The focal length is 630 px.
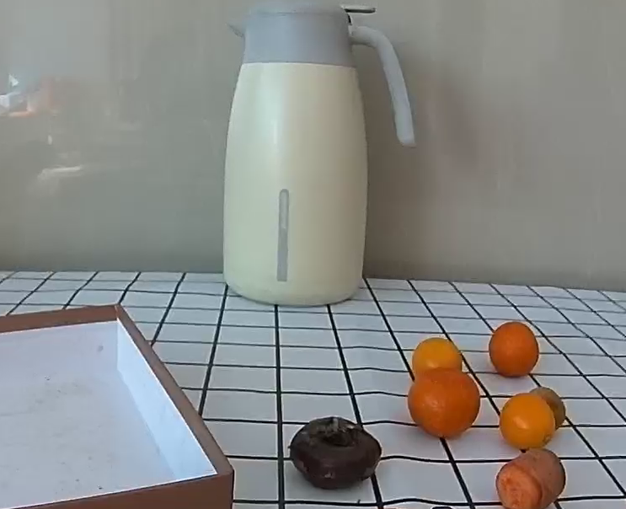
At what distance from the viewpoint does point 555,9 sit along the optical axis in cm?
64.1

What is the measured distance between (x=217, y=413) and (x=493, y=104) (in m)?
0.473

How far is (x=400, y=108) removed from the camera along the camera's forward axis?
54.2 centimetres

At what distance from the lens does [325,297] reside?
1.823 feet

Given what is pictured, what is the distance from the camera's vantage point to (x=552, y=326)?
545 millimetres

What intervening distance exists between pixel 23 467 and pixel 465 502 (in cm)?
22.0

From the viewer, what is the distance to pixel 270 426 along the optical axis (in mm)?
343

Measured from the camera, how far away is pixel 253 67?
1.741 feet

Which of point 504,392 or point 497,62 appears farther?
point 497,62

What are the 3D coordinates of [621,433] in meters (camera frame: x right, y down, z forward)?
(0.200, 0.104, 0.356)

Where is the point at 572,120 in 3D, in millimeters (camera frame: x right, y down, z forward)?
(297, -159, 667)

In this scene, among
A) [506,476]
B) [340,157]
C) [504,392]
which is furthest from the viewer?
[340,157]

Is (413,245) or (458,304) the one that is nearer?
(458,304)

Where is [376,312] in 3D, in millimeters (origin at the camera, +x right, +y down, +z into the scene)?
(56, 50, 556)

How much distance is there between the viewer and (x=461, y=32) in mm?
642

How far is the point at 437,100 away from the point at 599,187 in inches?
8.55

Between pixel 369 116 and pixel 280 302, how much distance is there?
0.230 metres

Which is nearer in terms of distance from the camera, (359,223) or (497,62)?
(359,223)

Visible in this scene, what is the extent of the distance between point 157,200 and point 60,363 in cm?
31.3

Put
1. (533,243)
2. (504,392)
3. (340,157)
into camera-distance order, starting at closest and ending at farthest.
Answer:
(504,392) < (340,157) < (533,243)

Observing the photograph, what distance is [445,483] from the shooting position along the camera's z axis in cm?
29.8

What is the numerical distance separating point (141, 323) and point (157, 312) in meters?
0.029

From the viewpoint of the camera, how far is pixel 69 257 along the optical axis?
66.4cm
